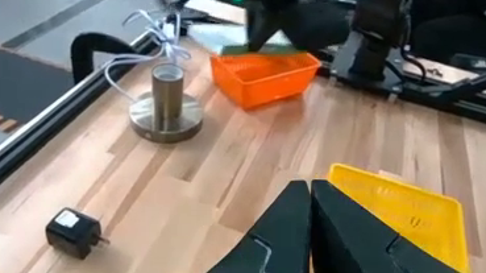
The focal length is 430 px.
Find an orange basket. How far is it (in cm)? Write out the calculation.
Pixel: (258, 79)
Edges: (215, 82), (311, 80)
Size in pixels = sqrt((311 - 215)^2 + (82 - 80)^2) = 96 px
True size: about 15.7 cm
Depth = focal length * true size / size in pixels = 430 * 15.7 / 96 = 70.3 cm
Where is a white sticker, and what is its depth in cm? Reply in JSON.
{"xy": [66, 218], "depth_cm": 41.3}
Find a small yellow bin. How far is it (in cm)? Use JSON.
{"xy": [416, 211], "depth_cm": 51.1}
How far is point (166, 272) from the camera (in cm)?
42.3
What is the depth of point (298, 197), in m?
0.093
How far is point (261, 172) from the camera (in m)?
0.563
